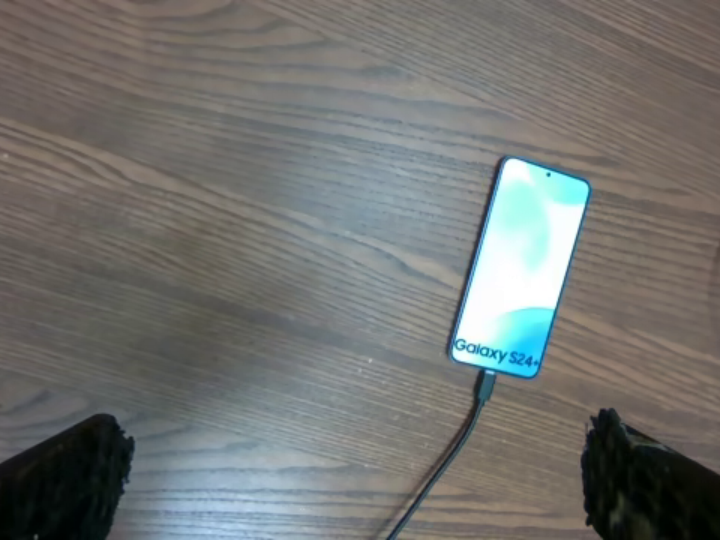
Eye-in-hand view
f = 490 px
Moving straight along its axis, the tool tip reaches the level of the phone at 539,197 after 0.278 m.
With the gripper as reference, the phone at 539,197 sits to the right.
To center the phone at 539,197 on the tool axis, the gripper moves 0.131 m to the right and 0.038 m down.
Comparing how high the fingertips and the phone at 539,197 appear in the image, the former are lower.
